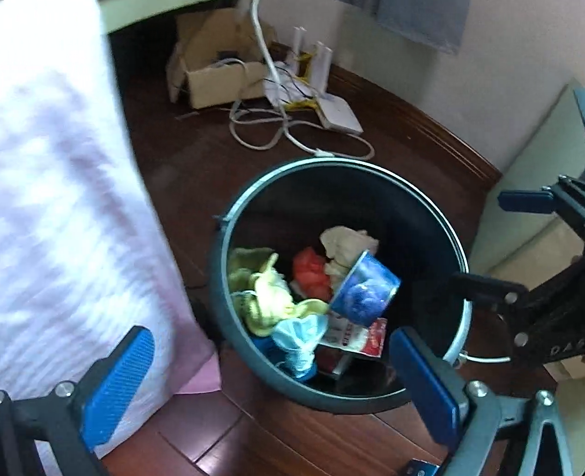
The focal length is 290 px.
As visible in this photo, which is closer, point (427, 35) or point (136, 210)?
point (136, 210)

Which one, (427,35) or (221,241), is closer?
(221,241)

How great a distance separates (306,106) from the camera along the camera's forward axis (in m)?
0.665

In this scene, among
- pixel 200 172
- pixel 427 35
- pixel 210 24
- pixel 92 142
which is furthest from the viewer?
pixel 210 24

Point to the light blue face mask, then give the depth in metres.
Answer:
(298, 339), 0.293 metres

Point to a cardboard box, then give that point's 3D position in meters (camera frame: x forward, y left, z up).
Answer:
[213,75], at (0.596, 0.186, 0.401)

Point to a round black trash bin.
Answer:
(429, 219)

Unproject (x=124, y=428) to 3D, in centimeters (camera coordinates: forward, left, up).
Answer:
(25.1, 20.8, -24.1)

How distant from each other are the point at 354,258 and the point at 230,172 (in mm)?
347

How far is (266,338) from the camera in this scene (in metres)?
0.323

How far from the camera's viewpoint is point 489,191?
0.663 metres

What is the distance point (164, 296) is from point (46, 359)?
86mm

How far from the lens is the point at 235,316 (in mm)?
193

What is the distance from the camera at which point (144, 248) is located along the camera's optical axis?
0.120 metres

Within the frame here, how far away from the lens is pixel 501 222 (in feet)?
1.596

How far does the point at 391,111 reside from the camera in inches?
28.57

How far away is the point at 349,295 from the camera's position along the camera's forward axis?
0.283 metres

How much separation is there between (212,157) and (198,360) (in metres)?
0.428

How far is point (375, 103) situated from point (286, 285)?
2.045ft

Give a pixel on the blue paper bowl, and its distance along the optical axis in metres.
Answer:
(365, 288), 0.281 metres

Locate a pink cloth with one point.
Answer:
[0,209]

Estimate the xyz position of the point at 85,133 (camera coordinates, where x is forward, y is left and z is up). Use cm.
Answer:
(6.3, 6.0, 3.2)
